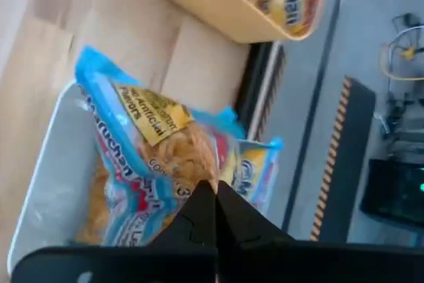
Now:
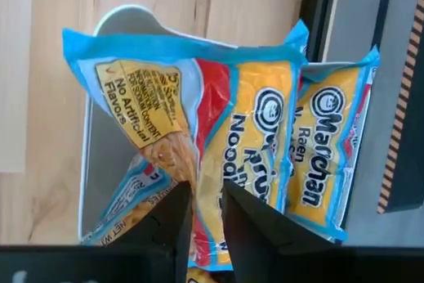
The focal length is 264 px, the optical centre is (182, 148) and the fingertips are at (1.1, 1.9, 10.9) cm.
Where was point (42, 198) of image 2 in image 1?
out of view
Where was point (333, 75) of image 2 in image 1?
[249, 151]
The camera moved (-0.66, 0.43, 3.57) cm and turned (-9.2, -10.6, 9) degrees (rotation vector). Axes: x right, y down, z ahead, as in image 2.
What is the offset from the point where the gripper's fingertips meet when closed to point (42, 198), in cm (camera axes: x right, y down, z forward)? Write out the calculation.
Same point in image 1: out of view, so can't triangulate
Estimated depth ≈ 20.1 cm
Right of the camera = (x - centre x) · depth / focal length = (42 - 182) · 20.1 / 264 = -10.7 cm
Down from the camera = (y - centre y) · depth / focal length = (198 - 148) · 20.1 / 264 = 3.8 cm
From the fingertips = (right, down, depth) - fingertips = (-10.7, 3.8, 20.1) - (1.1, 1.9, 10.9) = (-11.8, 1.9, 9.2) cm
Between the fingers? no
